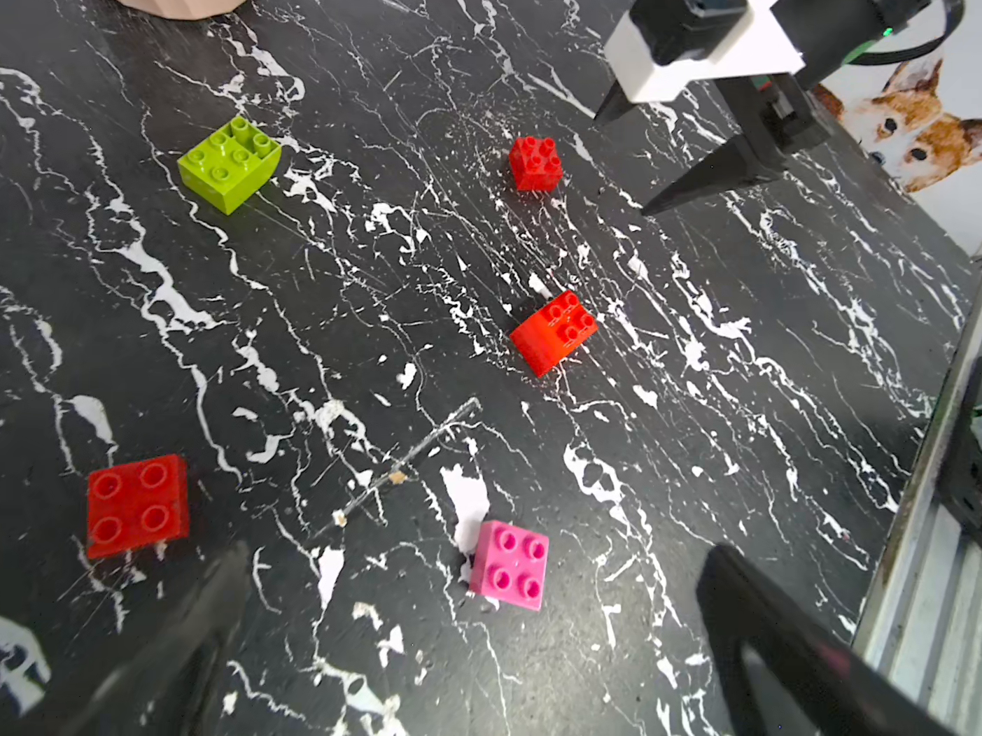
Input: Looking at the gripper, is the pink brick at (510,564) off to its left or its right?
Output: Right
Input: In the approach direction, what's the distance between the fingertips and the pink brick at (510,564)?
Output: 9.0 cm
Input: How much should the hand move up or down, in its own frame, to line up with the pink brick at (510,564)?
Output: 12.2 cm down
